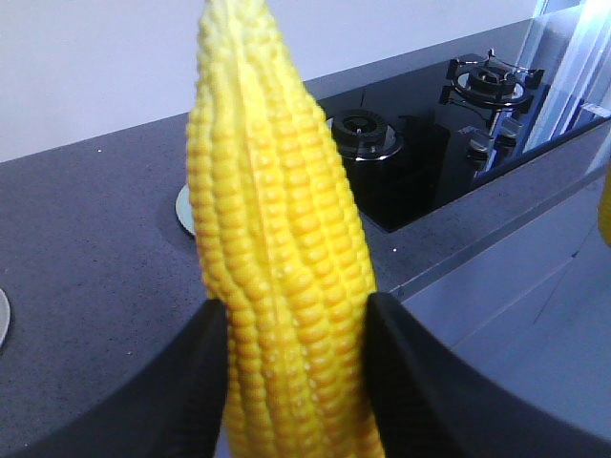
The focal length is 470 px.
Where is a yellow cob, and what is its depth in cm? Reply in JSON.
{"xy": [283, 247], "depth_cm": 10.8}
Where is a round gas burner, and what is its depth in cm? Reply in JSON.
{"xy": [364, 135], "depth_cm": 86.1}
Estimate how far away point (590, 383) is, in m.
1.398
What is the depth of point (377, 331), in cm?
10.5
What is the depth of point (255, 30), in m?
0.112
